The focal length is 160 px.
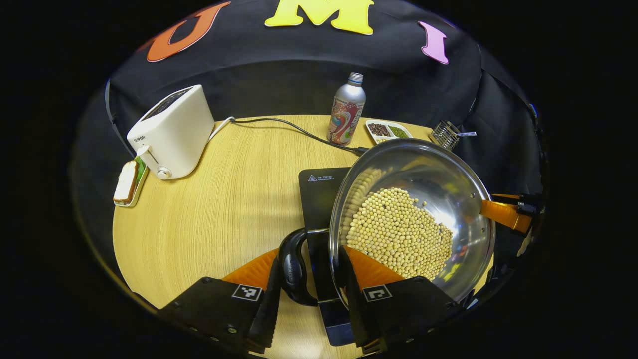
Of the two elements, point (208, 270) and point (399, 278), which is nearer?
point (399, 278)

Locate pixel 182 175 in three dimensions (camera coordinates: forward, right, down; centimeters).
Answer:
(24.0, -27.7, -1.6)

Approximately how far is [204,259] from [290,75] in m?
0.543

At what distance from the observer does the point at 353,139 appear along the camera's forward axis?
37.6cm

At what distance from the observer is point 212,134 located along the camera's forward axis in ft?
1.085

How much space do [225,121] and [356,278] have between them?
1.551 feet

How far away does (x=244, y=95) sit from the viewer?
15.40 inches

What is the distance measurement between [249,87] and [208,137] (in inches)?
8.62

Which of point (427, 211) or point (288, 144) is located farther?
point (288, 144)

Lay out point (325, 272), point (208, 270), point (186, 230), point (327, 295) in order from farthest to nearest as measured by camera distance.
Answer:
1. point (186, 230)
2. point (208, 270)
3. point (325, 272)
4. point (327, 295)

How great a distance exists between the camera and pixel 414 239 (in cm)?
17.6

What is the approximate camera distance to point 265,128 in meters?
0.373

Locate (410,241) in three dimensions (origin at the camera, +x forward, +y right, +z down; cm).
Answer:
(17.4, 12.5, 8.9)

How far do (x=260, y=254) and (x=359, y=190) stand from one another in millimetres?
173

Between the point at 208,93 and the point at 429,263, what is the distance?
27.25 inches

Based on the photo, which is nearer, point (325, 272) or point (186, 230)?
point (325, 272)

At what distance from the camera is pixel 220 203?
9.59 inches

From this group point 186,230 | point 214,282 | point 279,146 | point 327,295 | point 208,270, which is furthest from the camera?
point 279,146

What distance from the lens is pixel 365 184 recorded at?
189 millimetres

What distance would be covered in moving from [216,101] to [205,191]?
1.149 ft

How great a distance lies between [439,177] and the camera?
200 mm

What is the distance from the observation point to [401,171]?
210mm

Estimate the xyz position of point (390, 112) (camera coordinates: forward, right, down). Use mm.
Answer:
(536, 293, -316)
